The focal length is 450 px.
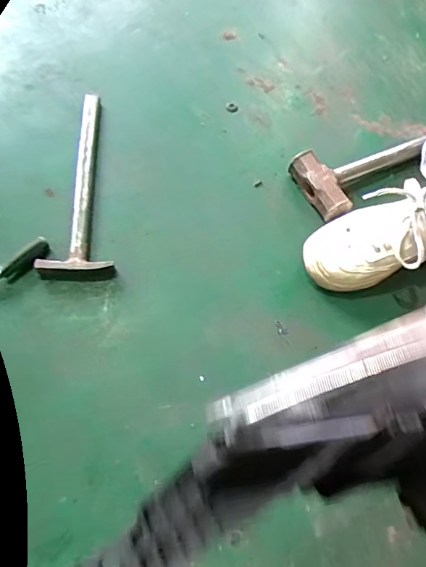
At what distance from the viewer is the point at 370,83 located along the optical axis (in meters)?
0.778

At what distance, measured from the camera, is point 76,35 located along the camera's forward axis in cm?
73.6

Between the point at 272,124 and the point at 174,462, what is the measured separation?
0.522 metres

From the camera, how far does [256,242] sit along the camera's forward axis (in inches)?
25.09

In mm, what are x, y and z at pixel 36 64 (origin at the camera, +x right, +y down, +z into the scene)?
(-278, -345, 711)

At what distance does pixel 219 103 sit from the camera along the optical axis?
0.722 metres

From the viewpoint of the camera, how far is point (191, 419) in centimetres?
53.1

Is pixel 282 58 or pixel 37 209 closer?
pixel 37 209

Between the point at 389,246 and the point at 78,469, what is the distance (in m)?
0.455

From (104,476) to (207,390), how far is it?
0.149 m

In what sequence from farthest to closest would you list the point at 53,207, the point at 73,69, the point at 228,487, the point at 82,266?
the point at 73,69 > the point at 53,207 > the point at 82,266 > the point at 228,487

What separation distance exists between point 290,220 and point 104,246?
265 millimetres

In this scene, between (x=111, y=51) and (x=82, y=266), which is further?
(x=111, y=51)

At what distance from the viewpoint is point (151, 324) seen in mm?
576

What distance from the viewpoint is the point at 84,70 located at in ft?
2.385

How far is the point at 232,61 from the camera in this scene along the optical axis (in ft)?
2.508

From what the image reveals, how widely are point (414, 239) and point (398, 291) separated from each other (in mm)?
81

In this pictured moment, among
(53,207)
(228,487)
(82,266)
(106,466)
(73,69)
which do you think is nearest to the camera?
(228,487)

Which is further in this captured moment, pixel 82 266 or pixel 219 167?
pixel 219 167

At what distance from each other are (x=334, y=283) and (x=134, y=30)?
1.809 ft

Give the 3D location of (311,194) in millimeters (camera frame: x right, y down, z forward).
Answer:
(144, -130, 655)

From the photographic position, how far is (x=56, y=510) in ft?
1.592

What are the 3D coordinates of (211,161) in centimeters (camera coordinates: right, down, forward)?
(-0.2, -18.7, 69.0)
